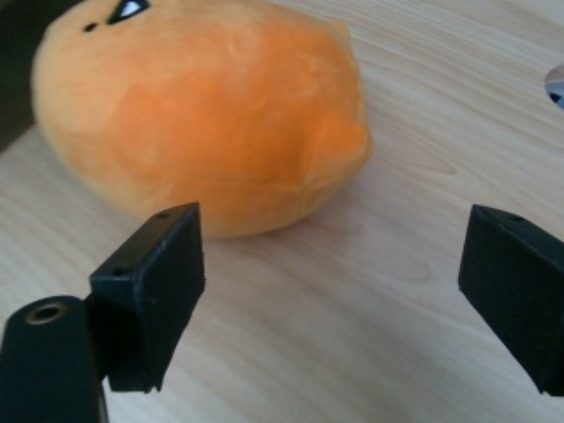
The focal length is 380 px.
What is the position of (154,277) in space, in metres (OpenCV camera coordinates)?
(-0.024, 0.013, 0.074)

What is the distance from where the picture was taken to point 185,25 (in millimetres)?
142

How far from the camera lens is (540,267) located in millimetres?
73

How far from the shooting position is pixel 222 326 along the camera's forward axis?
0.187m

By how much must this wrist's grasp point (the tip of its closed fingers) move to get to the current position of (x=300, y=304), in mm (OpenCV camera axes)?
(-3, 39, 76)

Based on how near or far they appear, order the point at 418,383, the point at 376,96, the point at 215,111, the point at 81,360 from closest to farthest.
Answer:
the point at 81,360 < the point at 215,111 < the point at 418,383 < the point at 376,96

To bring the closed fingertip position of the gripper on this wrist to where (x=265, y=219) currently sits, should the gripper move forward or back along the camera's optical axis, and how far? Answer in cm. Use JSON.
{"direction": "forward", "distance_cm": 4.5}

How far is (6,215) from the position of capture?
227 millimetres

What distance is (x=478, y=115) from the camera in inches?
9.12

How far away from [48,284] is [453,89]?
0.265 metres

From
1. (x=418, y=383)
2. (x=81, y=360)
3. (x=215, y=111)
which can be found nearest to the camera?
(x=81, y=360)

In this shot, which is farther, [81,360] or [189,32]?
[189,32]

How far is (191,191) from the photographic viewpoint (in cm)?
13.5

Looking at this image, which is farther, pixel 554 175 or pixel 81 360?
pixel 554 175

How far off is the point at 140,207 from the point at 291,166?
60 millimetres

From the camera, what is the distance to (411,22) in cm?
27.5

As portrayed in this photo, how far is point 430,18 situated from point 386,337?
231 millimetres

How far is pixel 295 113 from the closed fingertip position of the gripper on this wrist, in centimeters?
5.0

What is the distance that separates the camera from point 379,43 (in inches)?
10.53

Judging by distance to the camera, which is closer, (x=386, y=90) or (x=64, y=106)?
(x=64, y=106)

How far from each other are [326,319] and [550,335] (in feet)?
0.396

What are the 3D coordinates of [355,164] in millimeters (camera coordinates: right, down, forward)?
(28, -18, 146)

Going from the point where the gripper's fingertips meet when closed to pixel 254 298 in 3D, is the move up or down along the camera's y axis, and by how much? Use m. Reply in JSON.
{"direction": "down", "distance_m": 0.037}

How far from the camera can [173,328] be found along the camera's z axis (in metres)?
0.083

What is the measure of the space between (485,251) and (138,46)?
0.133m

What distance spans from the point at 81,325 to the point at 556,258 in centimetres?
8.6

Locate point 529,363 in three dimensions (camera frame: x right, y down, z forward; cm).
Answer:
(5.1, 3.1, 7.6)
